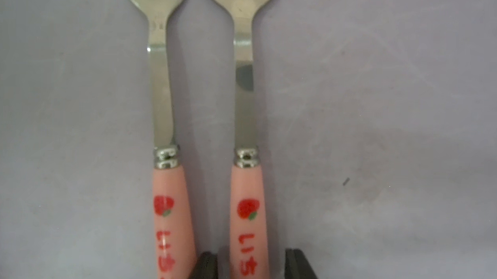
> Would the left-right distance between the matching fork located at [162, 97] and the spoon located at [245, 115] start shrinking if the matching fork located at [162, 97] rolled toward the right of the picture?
yes
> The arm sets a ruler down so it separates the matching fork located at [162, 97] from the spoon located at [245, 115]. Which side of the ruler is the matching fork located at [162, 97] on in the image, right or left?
left
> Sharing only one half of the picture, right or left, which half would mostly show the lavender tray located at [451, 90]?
right
